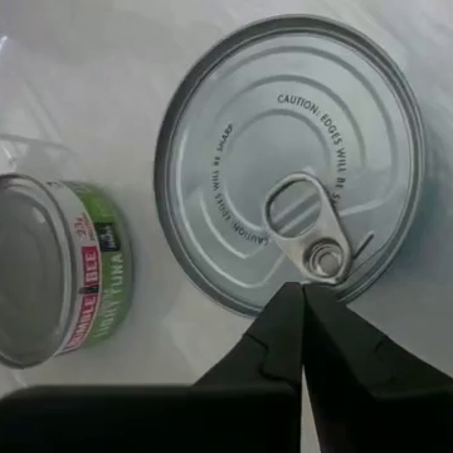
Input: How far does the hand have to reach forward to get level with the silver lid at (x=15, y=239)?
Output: 0.062 meters
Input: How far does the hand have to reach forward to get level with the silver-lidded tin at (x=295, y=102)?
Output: 0.019 meters
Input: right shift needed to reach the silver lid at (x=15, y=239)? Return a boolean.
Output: false
